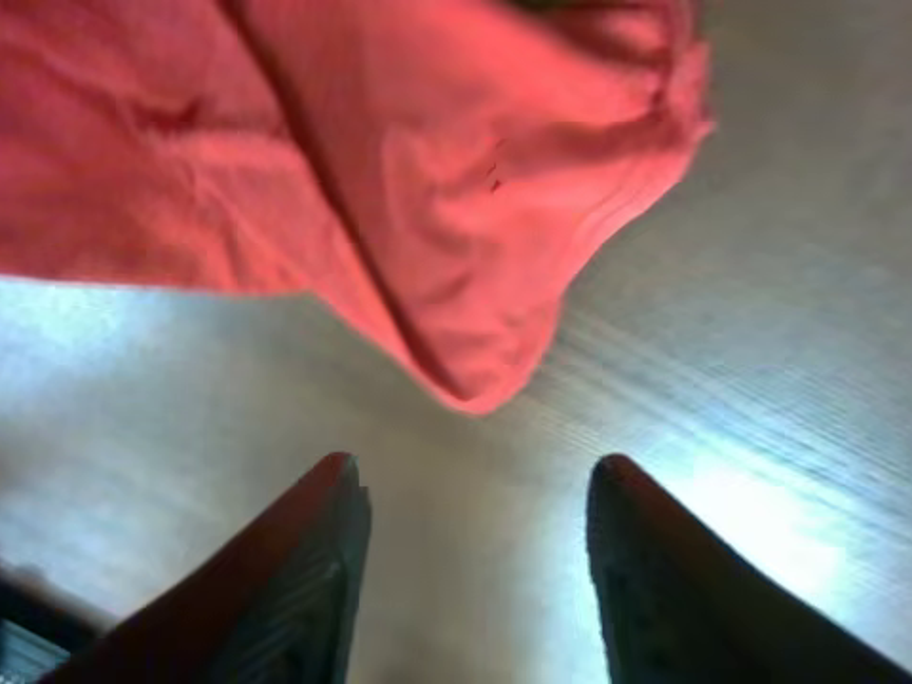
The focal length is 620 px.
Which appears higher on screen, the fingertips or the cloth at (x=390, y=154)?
The cloth at (x=390, y=154).
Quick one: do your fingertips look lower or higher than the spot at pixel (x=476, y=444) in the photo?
Lower.
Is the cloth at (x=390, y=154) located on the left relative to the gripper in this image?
Yes.
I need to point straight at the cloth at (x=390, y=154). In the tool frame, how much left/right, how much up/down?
Left by 34 millimeters, up by 37 millimeters.
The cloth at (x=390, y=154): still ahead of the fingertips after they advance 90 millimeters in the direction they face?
Yes.
